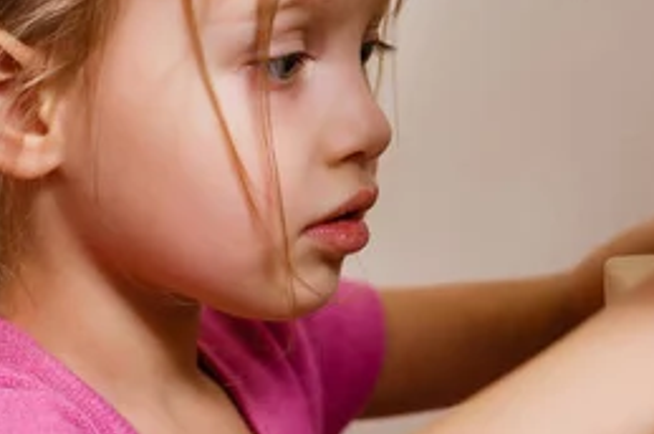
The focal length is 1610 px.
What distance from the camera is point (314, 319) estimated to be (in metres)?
0.91

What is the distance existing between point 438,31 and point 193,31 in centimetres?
33

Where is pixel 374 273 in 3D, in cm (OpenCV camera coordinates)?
(3, 4, 102)

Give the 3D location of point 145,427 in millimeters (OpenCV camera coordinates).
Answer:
(-84, 97, 754)

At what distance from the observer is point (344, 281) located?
924 mm

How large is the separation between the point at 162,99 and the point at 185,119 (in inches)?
0.5

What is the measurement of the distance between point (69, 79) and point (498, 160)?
370mm

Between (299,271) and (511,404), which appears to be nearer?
(511,404)

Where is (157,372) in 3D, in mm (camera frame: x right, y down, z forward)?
(-81, 74, 777)

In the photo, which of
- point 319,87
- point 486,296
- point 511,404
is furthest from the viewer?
point 486,296

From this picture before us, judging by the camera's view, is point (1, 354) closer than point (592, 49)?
Yes

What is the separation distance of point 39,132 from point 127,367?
12 cm

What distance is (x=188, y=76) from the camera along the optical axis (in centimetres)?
67

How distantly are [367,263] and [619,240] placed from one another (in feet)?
0.73

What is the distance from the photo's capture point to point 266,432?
83cm

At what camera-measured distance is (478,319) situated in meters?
0.90

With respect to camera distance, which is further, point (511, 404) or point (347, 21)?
point (347, 21)

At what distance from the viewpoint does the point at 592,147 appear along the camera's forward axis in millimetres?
984

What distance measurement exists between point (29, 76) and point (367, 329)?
29 cm

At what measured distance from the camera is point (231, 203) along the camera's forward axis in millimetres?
678

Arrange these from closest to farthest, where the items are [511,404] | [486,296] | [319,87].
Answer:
[511,404], [319,87], [486,296]

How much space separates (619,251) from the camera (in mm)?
831

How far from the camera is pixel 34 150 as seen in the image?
706mm
